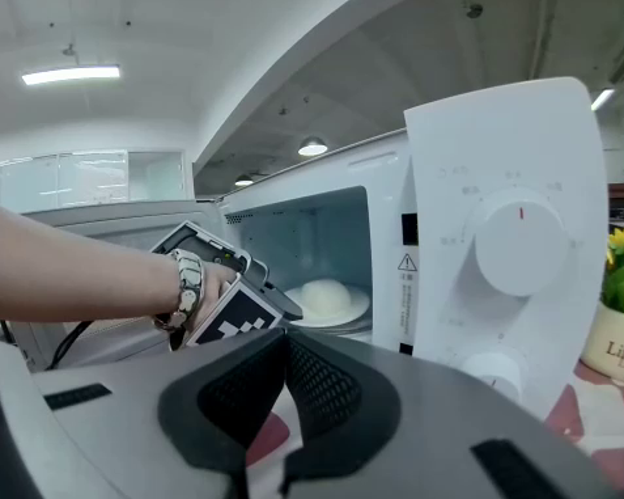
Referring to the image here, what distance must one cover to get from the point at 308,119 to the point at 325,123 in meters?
0.462

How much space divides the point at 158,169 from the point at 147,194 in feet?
1.503

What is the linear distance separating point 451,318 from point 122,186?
11.976 feet

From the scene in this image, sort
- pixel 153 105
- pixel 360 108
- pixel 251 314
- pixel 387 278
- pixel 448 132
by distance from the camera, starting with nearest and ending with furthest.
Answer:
pixel 448 132 < pixel 251 314 < pixel 387 278 < pixel 153 105 < pixel 360 108

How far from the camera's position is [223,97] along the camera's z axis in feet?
5.776

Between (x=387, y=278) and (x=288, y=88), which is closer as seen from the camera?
(x=387, y=278)

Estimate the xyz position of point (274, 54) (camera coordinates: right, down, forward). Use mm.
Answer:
(-250, -1483, 1082)

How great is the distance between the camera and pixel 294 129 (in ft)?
12.875

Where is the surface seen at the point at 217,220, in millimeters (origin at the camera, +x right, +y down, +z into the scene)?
(-170, -51, 329)

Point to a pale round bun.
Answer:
(326,294)

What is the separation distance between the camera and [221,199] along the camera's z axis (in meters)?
0.324

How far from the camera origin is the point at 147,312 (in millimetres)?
110

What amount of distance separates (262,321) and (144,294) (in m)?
0.085

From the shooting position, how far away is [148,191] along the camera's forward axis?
2.486 metres

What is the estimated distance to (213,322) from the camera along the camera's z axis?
0.368 feet

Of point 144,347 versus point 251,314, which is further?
point 144,347

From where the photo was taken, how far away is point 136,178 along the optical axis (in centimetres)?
230.6

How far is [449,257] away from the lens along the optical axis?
92 mm
